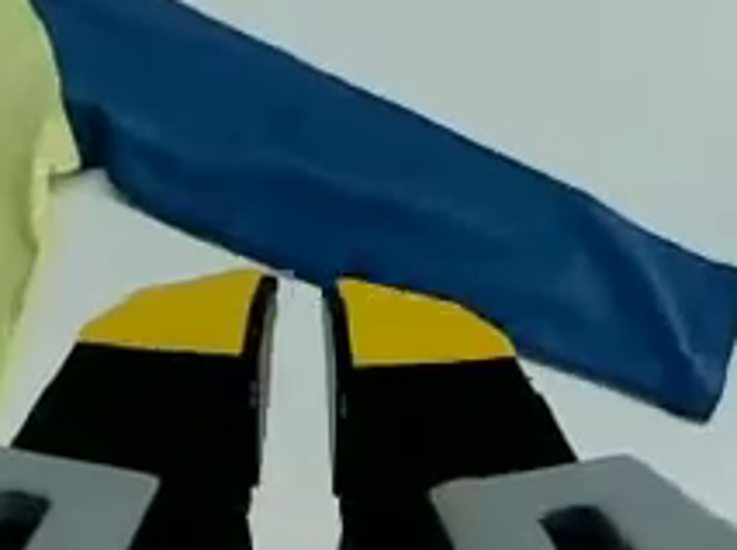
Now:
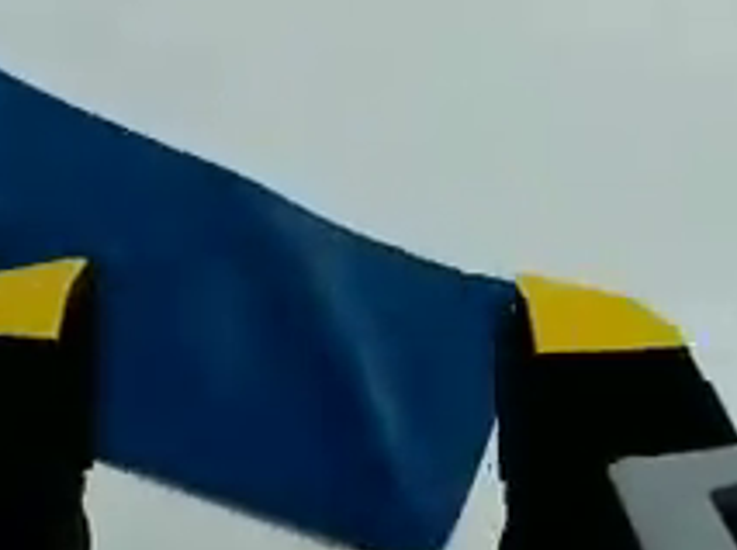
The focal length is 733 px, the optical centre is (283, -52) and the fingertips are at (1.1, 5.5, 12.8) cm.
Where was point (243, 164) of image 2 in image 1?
[579, 184]
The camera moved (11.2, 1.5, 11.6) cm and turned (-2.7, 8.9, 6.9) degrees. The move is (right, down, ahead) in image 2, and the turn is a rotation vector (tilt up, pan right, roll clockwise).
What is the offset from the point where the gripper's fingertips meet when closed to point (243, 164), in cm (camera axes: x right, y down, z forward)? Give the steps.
Same point in image 1: (579, 184)
Lens distortion: too large to triangulate
Depth by eye ≈ 22.2 cm
Right of the camera ≈ -1.2 cm
Down from the camera ≈ 6.8 cm
From the fingertips = (right, down, depth) - fingertips = (-1.2, 6.8, 22.2) - (1.1, 5.5, 12.8) = (-2.3, 1.3, 9.4) cm
If I closed now, would that point be between the fingertips? no
